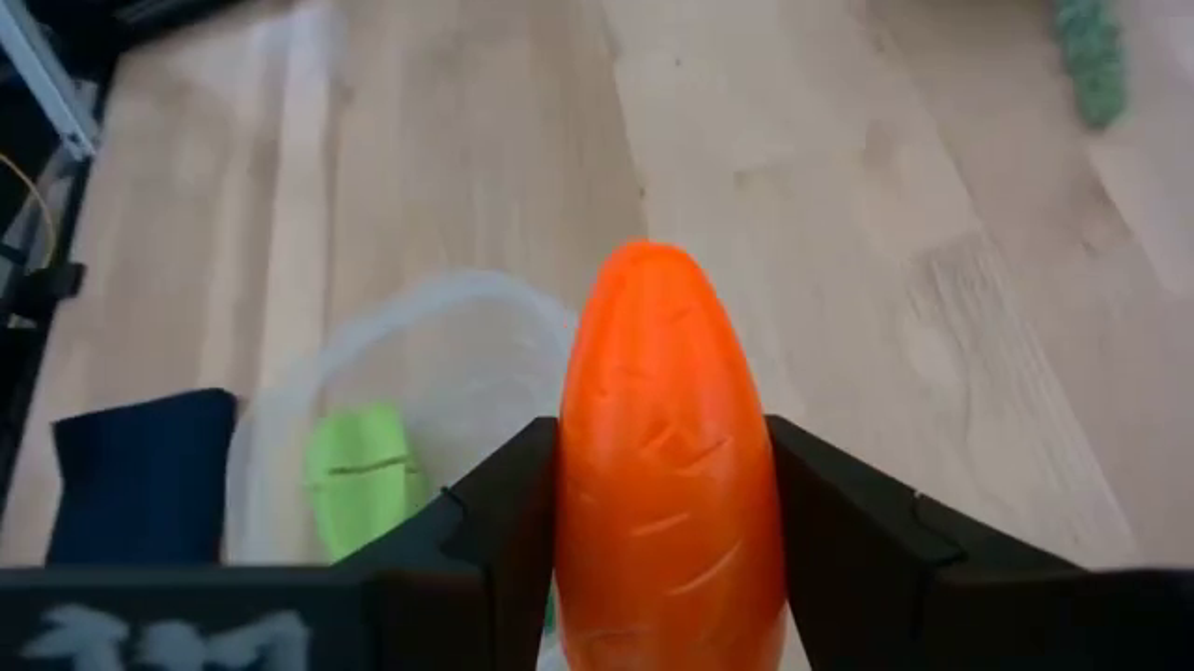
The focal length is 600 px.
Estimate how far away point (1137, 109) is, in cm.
25.0
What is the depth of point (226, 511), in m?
0.315
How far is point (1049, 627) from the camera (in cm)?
4.4
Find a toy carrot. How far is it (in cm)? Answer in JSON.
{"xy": [668, 548], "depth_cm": 8.3}
